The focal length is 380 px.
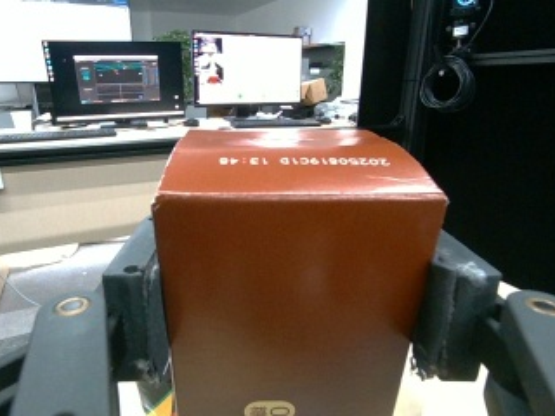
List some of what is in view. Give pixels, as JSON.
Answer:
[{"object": "carton", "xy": [292, 286]}]

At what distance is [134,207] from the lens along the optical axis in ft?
4.939

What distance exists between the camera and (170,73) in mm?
1764

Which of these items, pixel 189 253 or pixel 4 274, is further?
pixel 4 274

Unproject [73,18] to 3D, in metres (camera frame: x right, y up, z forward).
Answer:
(-2.043, 1.907, 3.613)

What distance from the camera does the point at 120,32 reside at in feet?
12.630

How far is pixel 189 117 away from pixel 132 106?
0.934 feet

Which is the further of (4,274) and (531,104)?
(4,274)

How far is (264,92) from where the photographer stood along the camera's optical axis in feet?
6.428

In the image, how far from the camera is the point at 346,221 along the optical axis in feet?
0.224

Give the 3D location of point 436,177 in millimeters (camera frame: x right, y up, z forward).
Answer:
(591, 114, 1451)

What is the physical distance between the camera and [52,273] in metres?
1.820

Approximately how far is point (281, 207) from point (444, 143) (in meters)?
1.481

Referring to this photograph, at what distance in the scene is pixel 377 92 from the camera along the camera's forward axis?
1.410m

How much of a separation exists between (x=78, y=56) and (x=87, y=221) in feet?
2.396

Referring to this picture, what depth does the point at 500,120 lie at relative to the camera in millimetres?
1233
